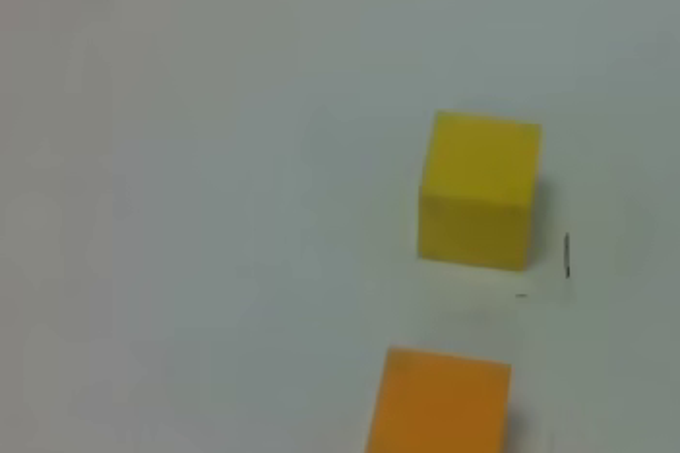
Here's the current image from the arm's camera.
- Relative to the photo, should the orange cube seen at <438, 436> be pushed down or up so it arrives at the yellow cube seen at <481, 186>?
1) down 2) up
- 2)
- Would the yellow cube seen at <481, 186> be narrow enough to fit between fingers spread 0.08 m apart?
1) No 2) Yes
- 2)
